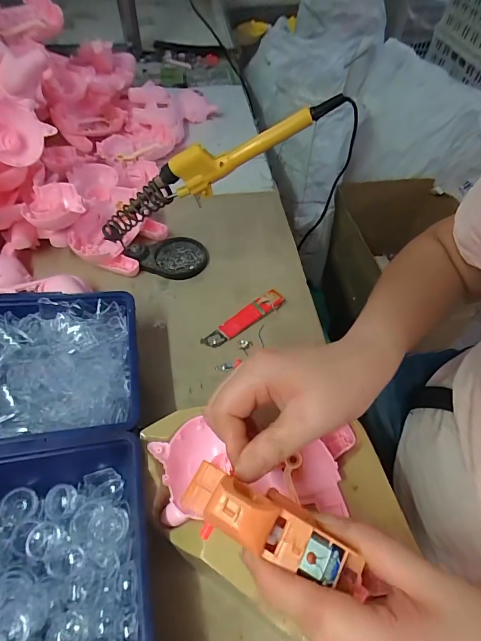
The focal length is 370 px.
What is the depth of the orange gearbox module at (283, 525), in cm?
17.7
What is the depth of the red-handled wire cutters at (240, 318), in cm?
40.5
